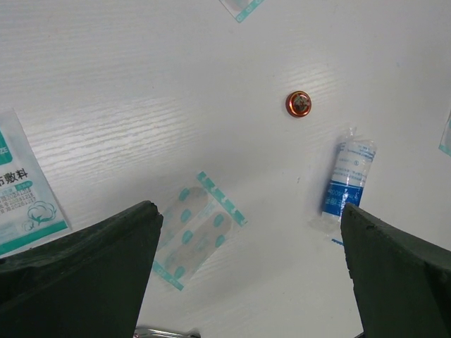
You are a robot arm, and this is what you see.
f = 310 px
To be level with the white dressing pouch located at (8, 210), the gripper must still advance 3 centimetres.
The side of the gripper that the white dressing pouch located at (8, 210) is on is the left.
